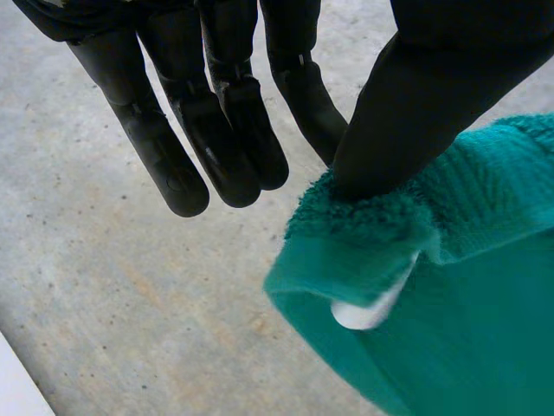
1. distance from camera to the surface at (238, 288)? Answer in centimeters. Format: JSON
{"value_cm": 55.8}
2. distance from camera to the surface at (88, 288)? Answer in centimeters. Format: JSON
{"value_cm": 58.2}
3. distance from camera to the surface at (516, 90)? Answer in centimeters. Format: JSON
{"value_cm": 61.1}
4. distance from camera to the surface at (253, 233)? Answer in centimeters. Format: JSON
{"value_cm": 58.2}
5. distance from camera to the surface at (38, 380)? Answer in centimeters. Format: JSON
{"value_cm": 54.4}
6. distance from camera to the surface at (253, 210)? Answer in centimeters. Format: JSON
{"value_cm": 59.4}
